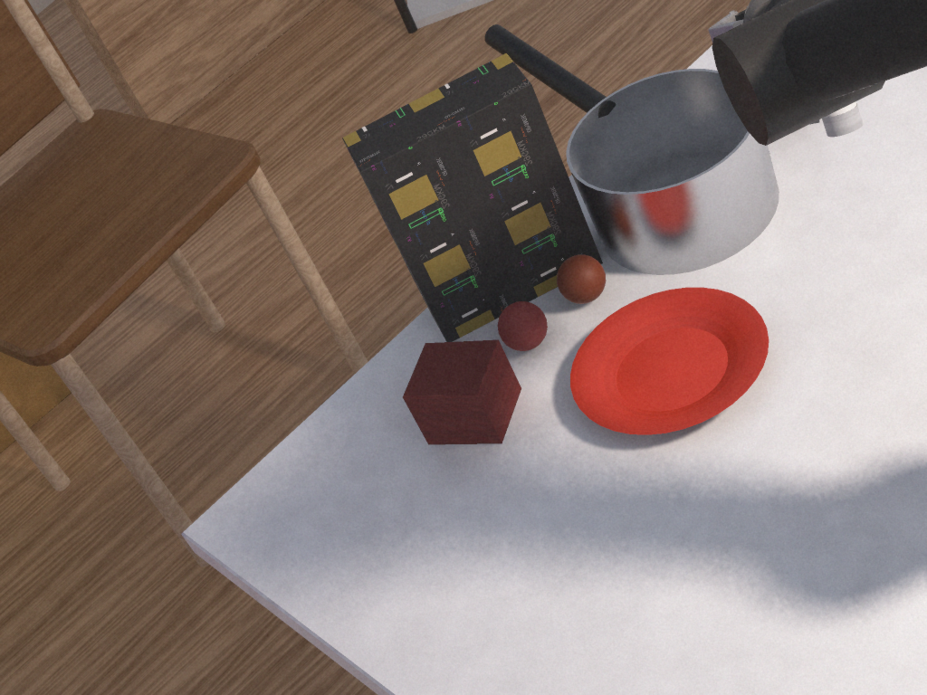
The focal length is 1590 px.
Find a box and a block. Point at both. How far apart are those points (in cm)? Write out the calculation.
Box: pixel (473, 195), depth: about 133.7 cm
Block: pixel (463, 393), depth: about 127.1 cm
Gap in the image plane: about 16.4 cm
Depth gap = 133.7 - 127.1 = 6.6 cm
Total distance = sqrt(gap in the image plane^2 + depth gap^2) = sqrt(16.4^2 + 6.6^2) = 17.7 cm
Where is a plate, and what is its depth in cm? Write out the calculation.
Pixel: (669, 361)
Edge pixels: (573, 395), (765, 326)
Span in pixels = sqrt((765 - 573)^2 + (395 - 326)^2) = 204 px
True span: about 16.3 cm
Distance = focal length * true span / span in pixels = 1590 * 16.3 / 204 = 127.0 cm
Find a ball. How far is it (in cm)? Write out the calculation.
Pixel: (522, 326)
Edge pixels: (498, 326), (547, 326)
Span in pixels = 547 - 498 = 49 px
True span: about 4.2 cm
Distance = focal length * true span / span in pixels = 1590 * 4.2 / 49 = 136.3 cm
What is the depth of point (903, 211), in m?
1.331
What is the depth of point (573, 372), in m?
1.309
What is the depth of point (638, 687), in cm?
108.5
